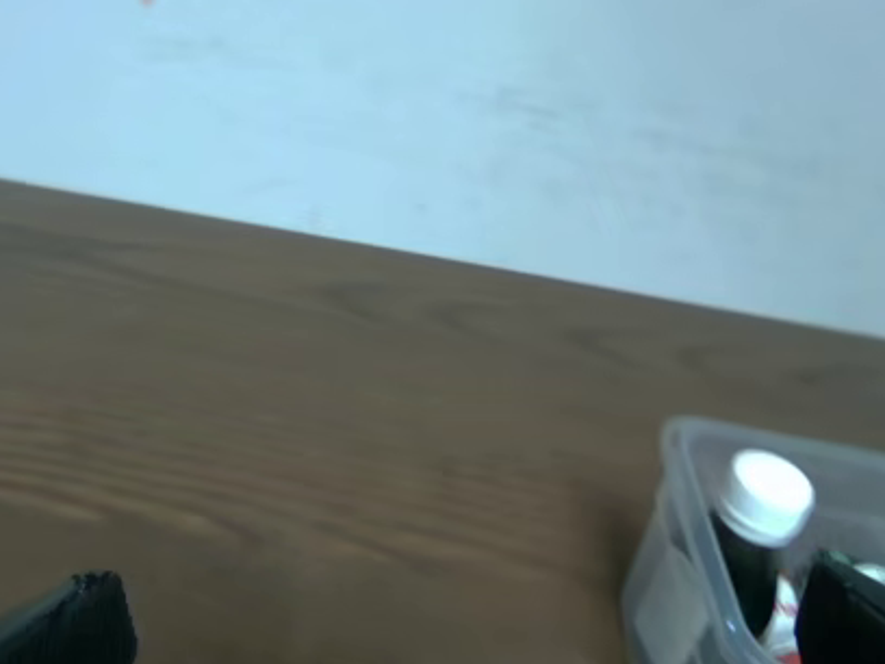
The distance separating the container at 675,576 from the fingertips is 20.8 centimetres.
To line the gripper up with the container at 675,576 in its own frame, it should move 8.9 centimetres right and 12.7 centimetres down.
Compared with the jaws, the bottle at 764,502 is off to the right.
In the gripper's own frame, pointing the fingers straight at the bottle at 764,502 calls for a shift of 11.3 centimetres right and 8.6 centimetres down.
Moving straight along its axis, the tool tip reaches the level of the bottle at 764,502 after 13.1 centimetres.
